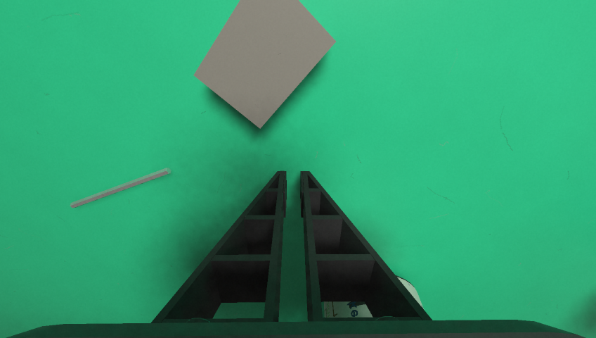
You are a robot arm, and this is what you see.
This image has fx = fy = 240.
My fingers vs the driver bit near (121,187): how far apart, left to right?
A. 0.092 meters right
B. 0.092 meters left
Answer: B
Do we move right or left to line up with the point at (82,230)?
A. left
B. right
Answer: A
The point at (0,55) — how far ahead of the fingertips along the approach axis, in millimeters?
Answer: 6 millimeters
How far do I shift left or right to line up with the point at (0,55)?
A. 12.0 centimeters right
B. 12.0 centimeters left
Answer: B
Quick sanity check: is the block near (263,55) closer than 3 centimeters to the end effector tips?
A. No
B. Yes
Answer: A
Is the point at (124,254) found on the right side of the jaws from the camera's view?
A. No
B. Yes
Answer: A
